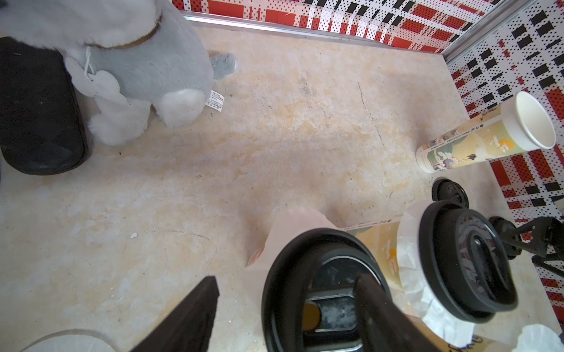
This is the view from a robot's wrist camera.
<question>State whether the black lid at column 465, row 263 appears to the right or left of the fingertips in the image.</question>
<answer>right</answer>
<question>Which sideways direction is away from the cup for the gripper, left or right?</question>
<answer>left</answer>
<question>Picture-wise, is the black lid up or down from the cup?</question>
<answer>down</answer>
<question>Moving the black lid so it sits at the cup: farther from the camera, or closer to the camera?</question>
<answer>farther</answer>
